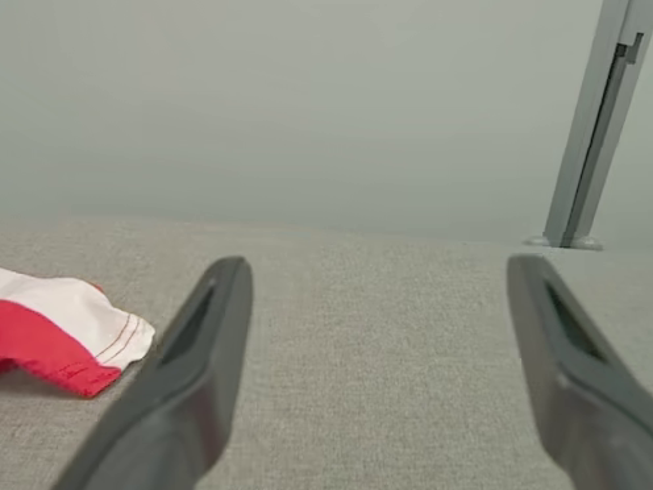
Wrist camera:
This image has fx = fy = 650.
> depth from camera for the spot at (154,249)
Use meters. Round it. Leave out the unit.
0.45
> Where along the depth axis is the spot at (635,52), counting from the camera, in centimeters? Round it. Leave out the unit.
70
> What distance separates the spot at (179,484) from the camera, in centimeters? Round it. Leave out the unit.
7
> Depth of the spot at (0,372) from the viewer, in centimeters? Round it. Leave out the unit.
32
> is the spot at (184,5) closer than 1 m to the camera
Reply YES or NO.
YES.
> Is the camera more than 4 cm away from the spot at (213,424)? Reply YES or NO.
YES.
